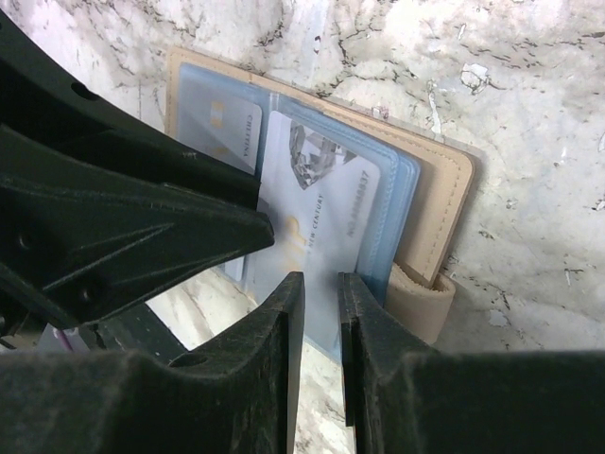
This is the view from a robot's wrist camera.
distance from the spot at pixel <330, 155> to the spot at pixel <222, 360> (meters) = 0.090
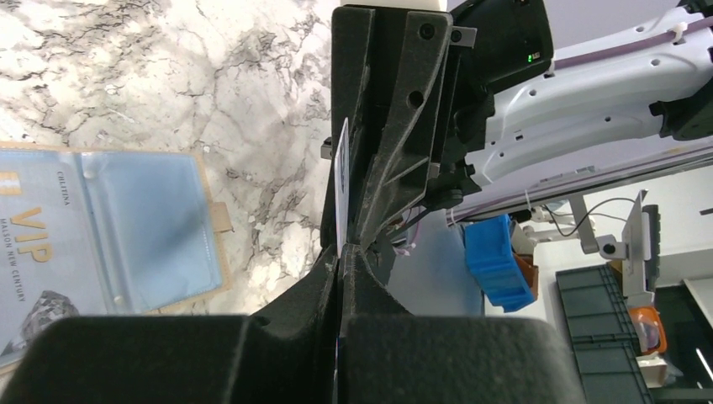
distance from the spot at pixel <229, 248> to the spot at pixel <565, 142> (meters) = 0.357
